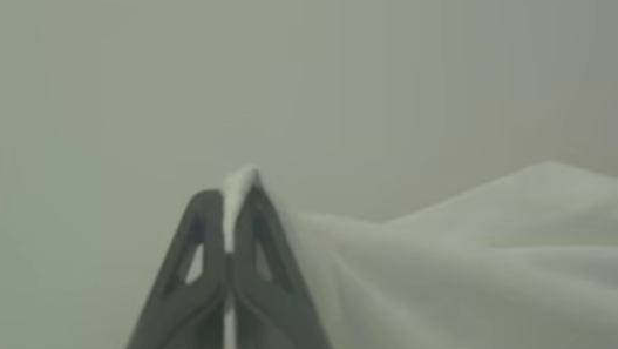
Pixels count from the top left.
If I'm looking through this camera, how far away is the spot at pixel (347, 175) in cm? Tell me briefly. Close to 25.2 centimeters.
What is the distance between the camera and the spot at pixel (214, 79) in cm? Answer in a sentence. The spot at pixel (214, 79) sits about 23.8 centimeters away.
For this image, is the spot at pixel (400, 40) less than 47 centimeters away from the camera? Reply YES or NO. YES
distance from camera to the spot at pixel (274, 109) in cm? Answer in a sentence. It's 24.4 centimeters away.
Please determine whether the spot at pixel (11, 188) is closer to the camera than the spot at pixel (475, 159). Reply YES or NO. YES
What's the distance from my viewpoint to the spot at pixel (311, 131) in cm? Tell me briefly. About 24.8 centimeters.
Can you measure the spot at pixel (475, 159) to the spot at pixel (400, 40) in cm? Answer in a sentence. It's about 6.2 centimeters.
